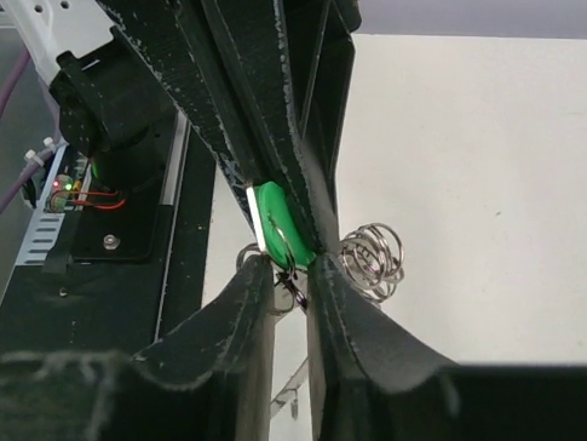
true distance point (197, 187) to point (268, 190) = 38 cm
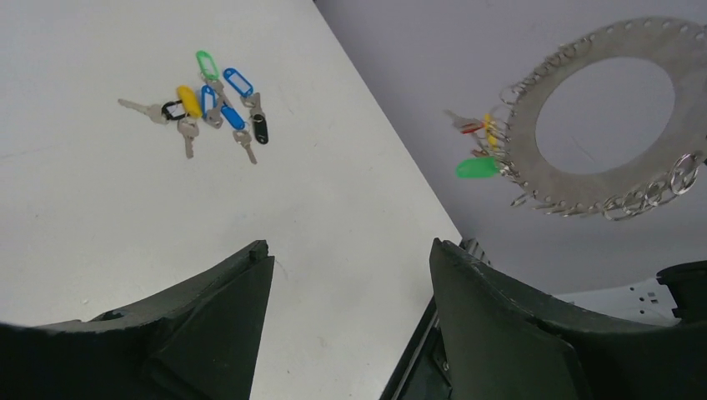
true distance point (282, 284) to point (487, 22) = 61 cm
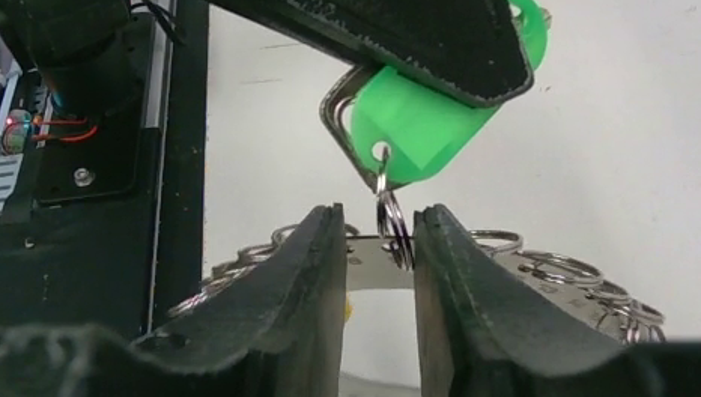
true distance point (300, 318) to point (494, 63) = 7 cm
